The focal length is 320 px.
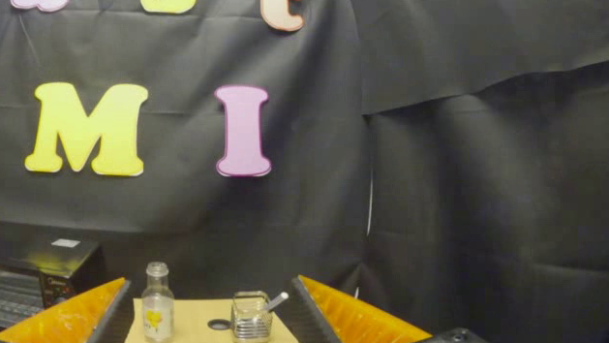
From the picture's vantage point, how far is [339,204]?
103.0 centimetres

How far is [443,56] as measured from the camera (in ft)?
2.54

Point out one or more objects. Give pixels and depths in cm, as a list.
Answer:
- oven (3, 282): 42.6 cm

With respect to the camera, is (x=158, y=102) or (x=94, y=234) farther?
(x=158, y=102)

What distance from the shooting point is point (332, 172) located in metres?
1.03

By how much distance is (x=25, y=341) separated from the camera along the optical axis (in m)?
0.06

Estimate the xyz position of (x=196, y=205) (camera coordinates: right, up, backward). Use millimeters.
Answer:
(-305, -114, -840)

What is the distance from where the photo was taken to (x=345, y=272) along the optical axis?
3.394ft

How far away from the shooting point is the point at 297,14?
1.04m

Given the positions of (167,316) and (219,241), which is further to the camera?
(219,241)

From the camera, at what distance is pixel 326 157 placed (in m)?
1.03

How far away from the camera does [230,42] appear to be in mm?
912

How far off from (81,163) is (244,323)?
0.64m

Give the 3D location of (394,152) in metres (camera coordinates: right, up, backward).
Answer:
(0.294, 0.065, -0.972)

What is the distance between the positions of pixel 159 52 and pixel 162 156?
37.6cm

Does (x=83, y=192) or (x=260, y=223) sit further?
(x=260, y=223)

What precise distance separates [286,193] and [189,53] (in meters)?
0.58

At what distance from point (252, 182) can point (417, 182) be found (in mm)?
496
